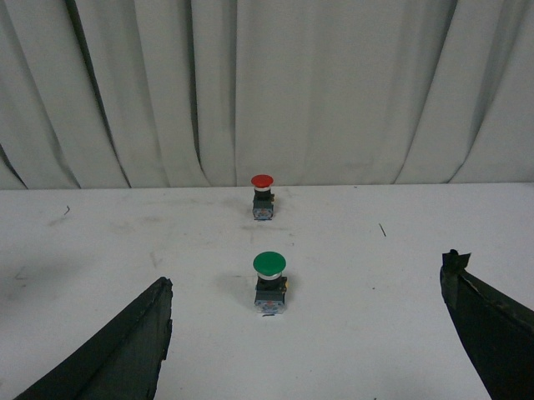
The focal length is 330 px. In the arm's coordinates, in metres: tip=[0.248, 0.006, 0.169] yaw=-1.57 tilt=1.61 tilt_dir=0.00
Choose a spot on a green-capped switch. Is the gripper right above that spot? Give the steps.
Green-capped switch: pixel (268, 281)
Going straight down, the gripper lands: below the image
Error right in the image ≈ -0.011 m
Error up in the image ≈ 0.222 m
Image right, in the arm's axes = (cos(yaw), sin(yaw)) = (cos(-1.57), sin(-1.57)) = (0.001, -1.000)
Image up, in the arm's axes = (-sin(yaw), cos(yaw)) = (1.000, 0.001)
Move = error right × image right + error up × image up = -0.011 × (0.001, -1.000) + 0.222 × (1.000, 0.001) = (0.222, 0.011) m
Goal = tip + move = (0.248, 0.006) + (0.222, 0.011) = (0.470, 0.017) m
Length of the move = √(0.222² + 0.011²) = 0.222 m
Lined up (within 0.02 m)? 0.222 ≥ 0.02, so no
